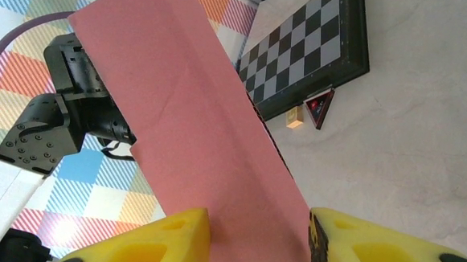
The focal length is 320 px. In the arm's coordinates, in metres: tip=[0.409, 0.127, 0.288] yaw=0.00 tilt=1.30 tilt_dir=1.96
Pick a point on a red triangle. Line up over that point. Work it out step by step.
Red triangle: pixel (320, 108)
Spot straight below the gripper: (258, 223)
Error right in the picture ~ -0.198 m (as if seen from straight overhead; perspective puts the point's pixel right of the landing spot)
Error up in the picture ~ 0.276 m
Picture right, in the arm's axes = (cos(yaw), sin(yaw)) = (cos(0.00), sin(0.00)) = (1.000, 0.000)
Picture up, in the arm's axes = (-sin(yaw), cos(yaw)) = (0.000, 1.000)
Move = error right * picture right + error up * picture up = -0.198 * (1.000, 0.000) + 0.276 * (0.000, 1.000) = (-0.198, 0.276) m
Goal = tip + move = (0.409, 0.127) + (-0.198, 0.276) = (0.211, 0.403) m
Length of the move = sqrt((-0.198)**2 + 0.276**2) = 0.340 m
Lined up before the move (within 0.02 m)? 0.340 >= 0.02, so no
